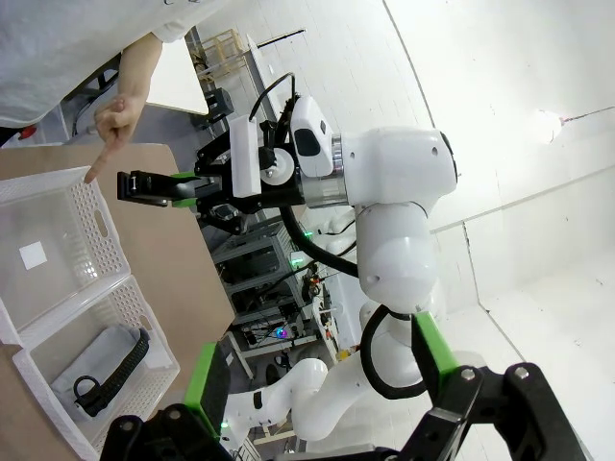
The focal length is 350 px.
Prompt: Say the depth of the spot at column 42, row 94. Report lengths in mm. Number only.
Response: 497

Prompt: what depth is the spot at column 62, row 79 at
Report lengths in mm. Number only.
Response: 501

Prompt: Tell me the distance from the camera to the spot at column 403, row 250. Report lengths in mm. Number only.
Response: 373

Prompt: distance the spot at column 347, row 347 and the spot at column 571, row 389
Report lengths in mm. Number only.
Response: 2169

